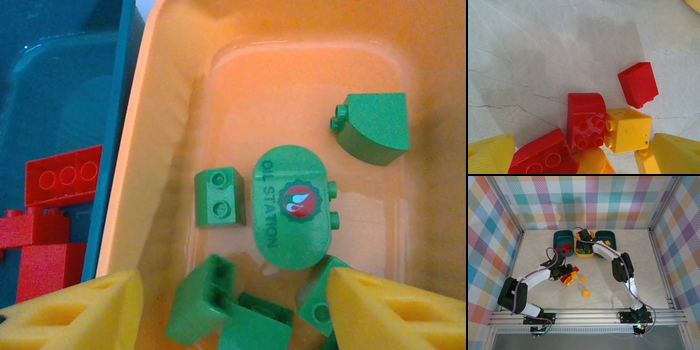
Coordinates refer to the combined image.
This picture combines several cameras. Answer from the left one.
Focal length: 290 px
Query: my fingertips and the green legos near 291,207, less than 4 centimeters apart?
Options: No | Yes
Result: No
